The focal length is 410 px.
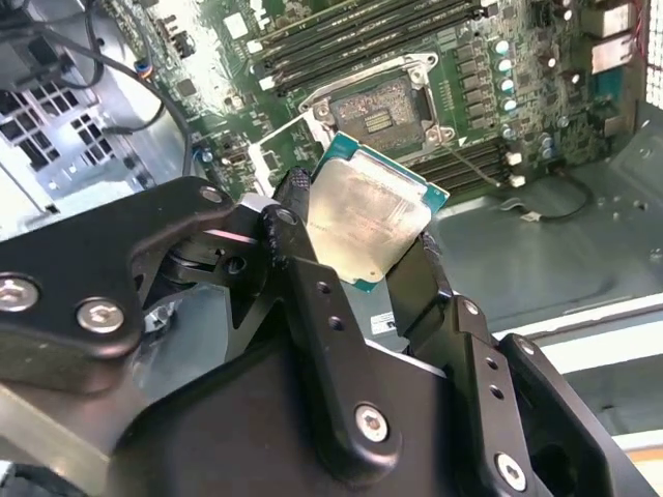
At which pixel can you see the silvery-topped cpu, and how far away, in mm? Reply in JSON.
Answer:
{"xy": [369, 211], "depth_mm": 139}

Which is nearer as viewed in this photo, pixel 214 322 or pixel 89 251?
pixel 89 251

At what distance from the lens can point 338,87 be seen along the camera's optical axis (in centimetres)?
28.9

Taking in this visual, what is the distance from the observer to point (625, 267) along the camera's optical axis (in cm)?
23.5

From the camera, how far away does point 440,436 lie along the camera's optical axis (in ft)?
0.247

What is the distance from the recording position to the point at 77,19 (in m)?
0.267

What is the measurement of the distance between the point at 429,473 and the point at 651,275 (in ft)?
0.731

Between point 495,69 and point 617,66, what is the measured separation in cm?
7.7

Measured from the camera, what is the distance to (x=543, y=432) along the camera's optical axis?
0.095 metres

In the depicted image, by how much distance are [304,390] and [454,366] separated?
0.042 m

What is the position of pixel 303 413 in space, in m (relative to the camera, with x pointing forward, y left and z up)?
(0.066, 0.004, -0.027)

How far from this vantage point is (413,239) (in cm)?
14.4

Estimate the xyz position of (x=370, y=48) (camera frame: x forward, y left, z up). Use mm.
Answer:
(274, -27, 133)

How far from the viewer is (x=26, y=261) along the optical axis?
0.062 meters

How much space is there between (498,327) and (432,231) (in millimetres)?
120

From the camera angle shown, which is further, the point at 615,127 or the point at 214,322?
the point at 214,322

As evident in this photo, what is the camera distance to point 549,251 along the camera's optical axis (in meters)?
0.272

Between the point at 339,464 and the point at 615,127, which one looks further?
the point at 615,127
